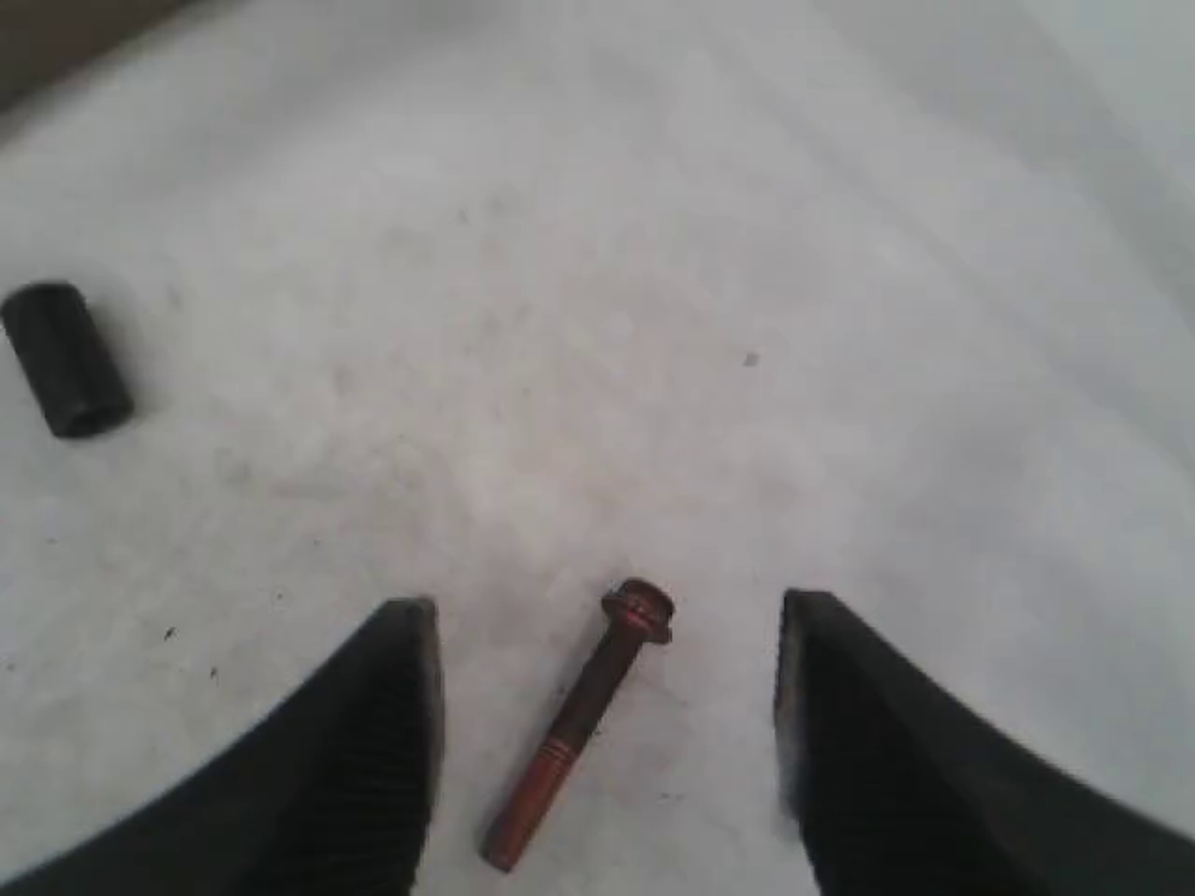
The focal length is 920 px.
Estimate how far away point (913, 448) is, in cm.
26.5
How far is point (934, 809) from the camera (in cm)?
7.1
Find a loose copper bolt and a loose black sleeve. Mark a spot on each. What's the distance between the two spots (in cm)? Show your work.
Loose copper bolt: at (576, 734), depth: about 20.2 cm
Loose black sleeve: at (66, 361), depth: about 19.5 cm
Gap across the image: about 13.4 cm
Depth gap = 20.2 - 19.5 = 0.7 cm
Distance = sqrt(gap across the image^2 + depth gap^2) = sqrt(13.4^2 + 0.7^2) = 13.4 cm
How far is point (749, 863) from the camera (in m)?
0.209
